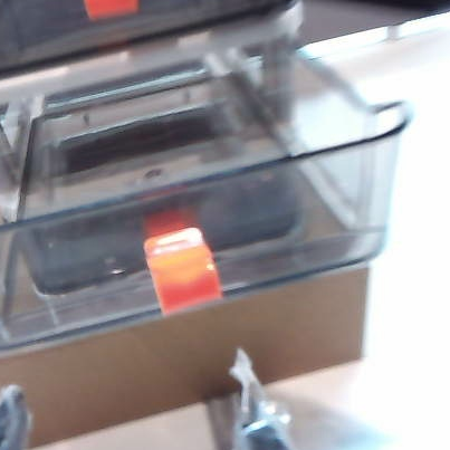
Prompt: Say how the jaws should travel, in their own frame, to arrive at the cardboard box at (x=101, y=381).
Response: Left: 3.1 cm, down: 12.2 cm and forward: 11.7 cm.

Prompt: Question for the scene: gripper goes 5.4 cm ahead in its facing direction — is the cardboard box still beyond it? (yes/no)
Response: Yes.

